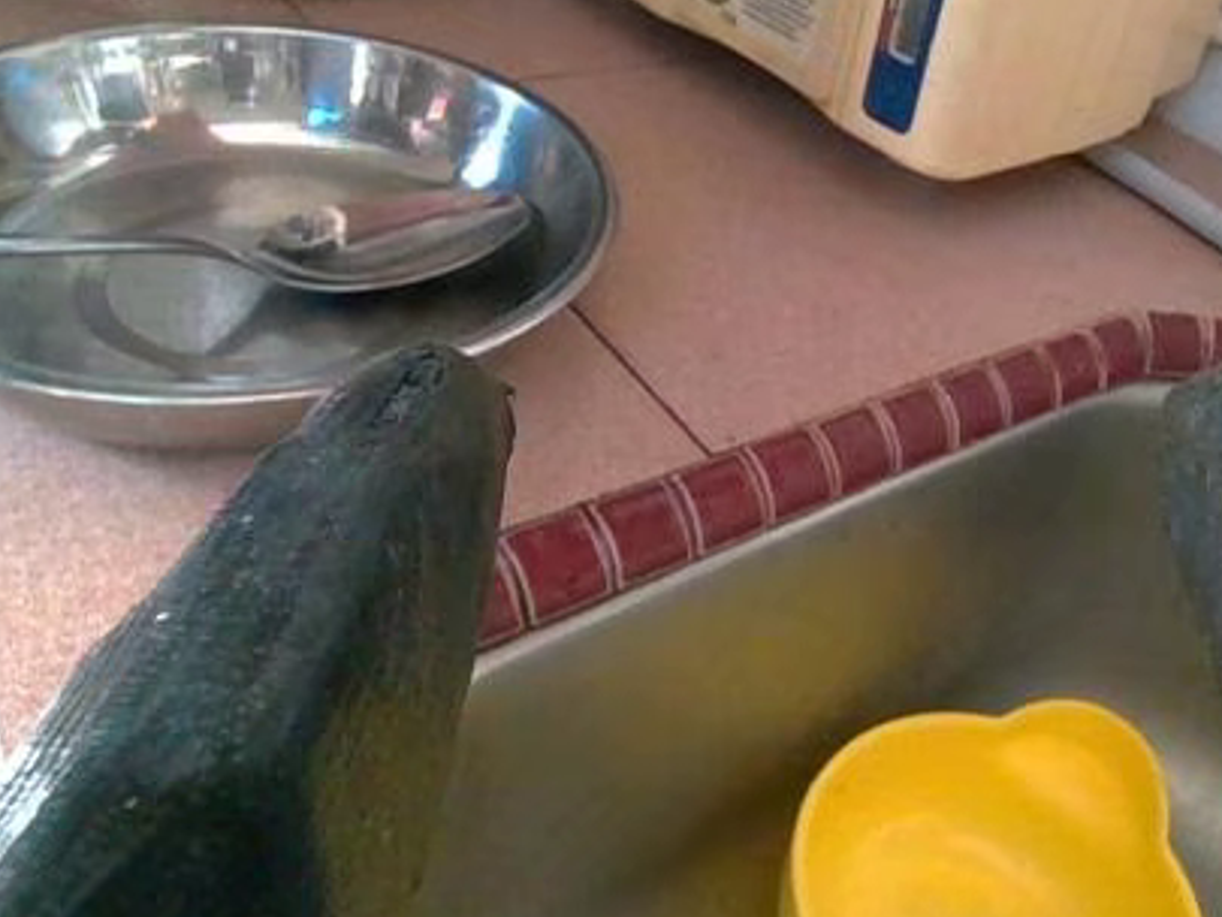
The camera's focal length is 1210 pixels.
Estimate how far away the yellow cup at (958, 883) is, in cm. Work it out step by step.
Real size ≈ 10.9 cm
Opposite edges: (782, 883), (1190, 883)
Apparent size = 1190 - 782 = 408 px
Depth = focal length * real size / apparent size = 1210 * 10.9 / 408 = 32.3 cm
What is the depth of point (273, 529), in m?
0.069
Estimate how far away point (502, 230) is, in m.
0.291
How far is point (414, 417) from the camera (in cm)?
8.4
